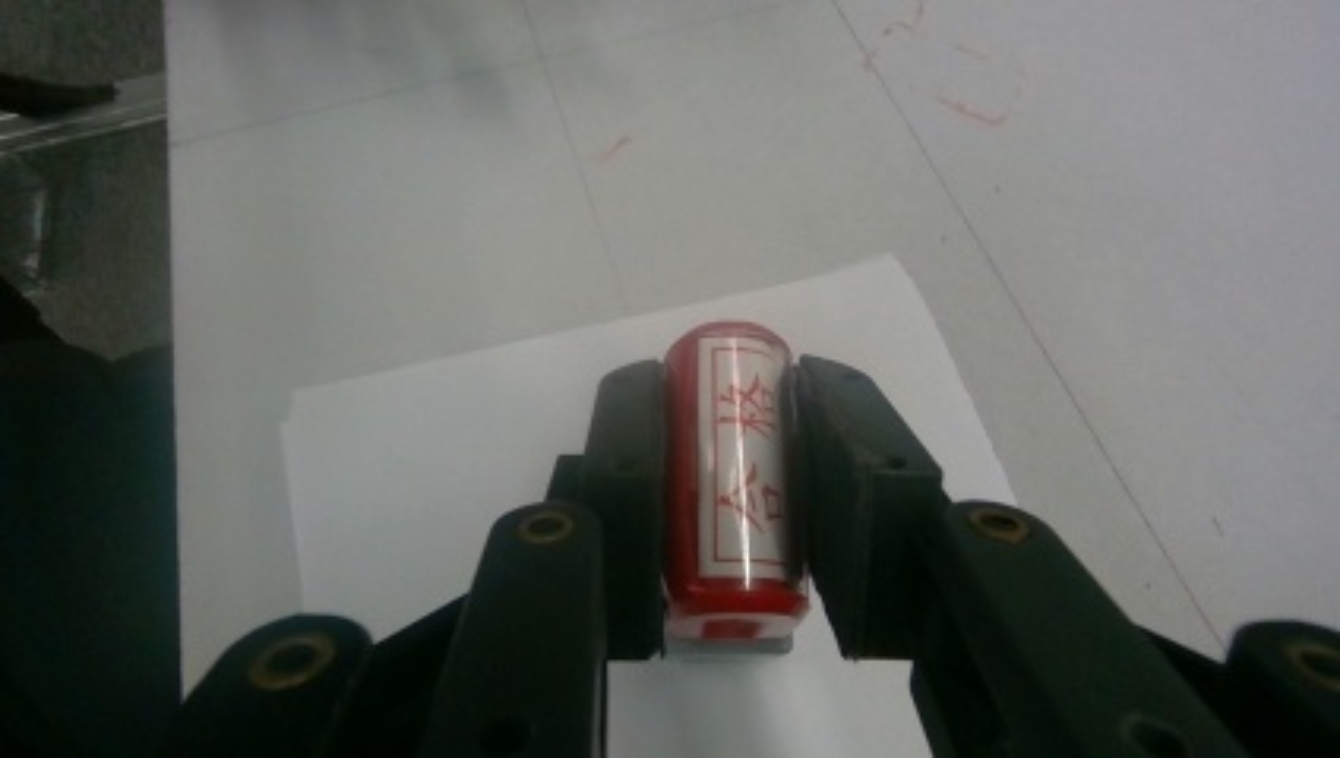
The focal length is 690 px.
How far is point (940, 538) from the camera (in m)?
0.070
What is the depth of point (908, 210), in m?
0.180
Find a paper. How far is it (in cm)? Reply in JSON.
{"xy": [425, 443], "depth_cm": 15.2}
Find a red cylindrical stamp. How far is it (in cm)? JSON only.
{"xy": [731, 557], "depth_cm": 8.7}
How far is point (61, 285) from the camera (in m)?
0.931
